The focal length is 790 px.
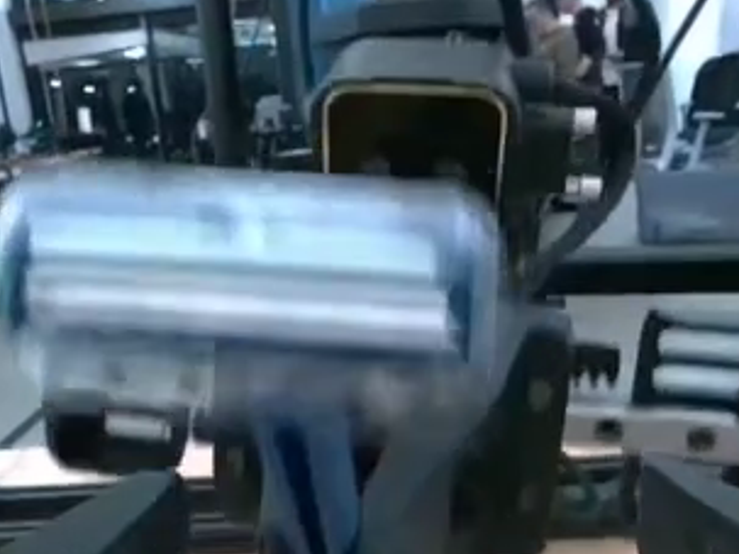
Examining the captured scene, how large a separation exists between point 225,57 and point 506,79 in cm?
94.9

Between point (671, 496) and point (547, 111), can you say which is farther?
point (547, 111)

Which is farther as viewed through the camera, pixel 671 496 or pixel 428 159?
pixel 428 159

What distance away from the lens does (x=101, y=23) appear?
529.2cm

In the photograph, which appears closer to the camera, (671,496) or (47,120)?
(671,496)

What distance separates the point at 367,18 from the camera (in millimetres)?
249

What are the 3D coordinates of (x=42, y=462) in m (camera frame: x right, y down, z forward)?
(-0.259, 0.146, 0.604)

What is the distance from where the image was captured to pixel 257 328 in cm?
8.5

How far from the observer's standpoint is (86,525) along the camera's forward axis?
0.261ft

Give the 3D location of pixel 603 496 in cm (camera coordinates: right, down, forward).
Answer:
(14.0, 13.1, 46.8)

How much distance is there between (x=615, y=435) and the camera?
0.664 feet

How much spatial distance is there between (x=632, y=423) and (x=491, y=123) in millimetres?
82

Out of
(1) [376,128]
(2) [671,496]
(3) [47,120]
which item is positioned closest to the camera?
(2) [671,496]

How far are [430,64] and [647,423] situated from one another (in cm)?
10.3

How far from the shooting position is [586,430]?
7.83 inches

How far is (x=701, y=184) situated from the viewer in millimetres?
936

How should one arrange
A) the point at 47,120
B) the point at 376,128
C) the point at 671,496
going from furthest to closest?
the point at 47,120 → the point at 376,128 → the point at 671,496

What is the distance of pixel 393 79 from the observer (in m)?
0.191

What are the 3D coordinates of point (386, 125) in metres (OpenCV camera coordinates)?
(0.004, -0.036, 0.196)

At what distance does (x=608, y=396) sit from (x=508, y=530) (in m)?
0.045

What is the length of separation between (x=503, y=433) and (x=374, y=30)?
13.5 centimetres

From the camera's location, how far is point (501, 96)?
18.8 centimetres

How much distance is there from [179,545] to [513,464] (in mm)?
101
